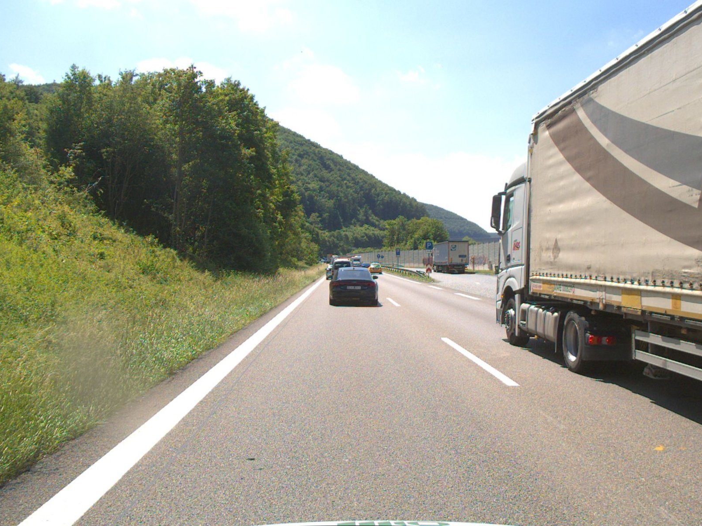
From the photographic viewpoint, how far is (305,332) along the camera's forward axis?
16237 mm

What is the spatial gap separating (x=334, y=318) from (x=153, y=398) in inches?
487

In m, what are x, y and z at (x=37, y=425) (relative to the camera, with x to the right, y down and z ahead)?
(-2.47, 1.23, 5.62)

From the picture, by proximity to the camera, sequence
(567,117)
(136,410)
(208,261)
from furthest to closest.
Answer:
(208,261)
(567,117)
(136,410)

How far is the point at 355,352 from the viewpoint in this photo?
1254 cm

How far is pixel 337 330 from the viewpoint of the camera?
1665cm

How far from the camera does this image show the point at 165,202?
4715 cm

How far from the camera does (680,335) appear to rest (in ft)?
26.8

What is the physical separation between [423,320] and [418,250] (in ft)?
139

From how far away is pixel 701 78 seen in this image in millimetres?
7016

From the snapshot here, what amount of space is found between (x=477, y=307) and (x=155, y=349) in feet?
58.5

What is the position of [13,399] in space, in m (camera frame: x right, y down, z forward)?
(-2.68, 1.03, 5.65)

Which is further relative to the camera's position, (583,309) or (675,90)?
(583,309)

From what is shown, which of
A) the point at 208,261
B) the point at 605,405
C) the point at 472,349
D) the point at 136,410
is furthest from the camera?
the point at 208,261

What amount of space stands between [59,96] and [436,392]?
4399 cm

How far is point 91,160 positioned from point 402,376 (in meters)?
46.8

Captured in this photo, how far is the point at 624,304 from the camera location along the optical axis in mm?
8766

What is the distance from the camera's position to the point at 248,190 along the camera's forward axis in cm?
4621

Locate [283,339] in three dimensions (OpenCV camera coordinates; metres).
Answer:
(-1.40, 1.51, 14.61)

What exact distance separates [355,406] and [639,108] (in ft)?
15.4

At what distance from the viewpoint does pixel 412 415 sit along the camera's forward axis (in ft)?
24.0

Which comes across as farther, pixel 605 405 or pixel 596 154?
pixel 596 154

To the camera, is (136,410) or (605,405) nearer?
(136,410)
